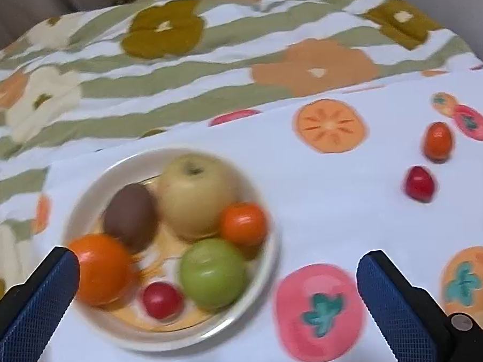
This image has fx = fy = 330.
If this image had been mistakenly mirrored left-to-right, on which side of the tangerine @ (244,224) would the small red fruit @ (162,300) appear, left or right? right
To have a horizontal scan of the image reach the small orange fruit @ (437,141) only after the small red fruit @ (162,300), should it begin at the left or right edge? left
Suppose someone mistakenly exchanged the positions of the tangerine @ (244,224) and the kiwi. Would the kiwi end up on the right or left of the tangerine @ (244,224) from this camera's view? right
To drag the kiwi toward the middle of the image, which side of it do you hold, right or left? right
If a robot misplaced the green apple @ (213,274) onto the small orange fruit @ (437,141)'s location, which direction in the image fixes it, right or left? left
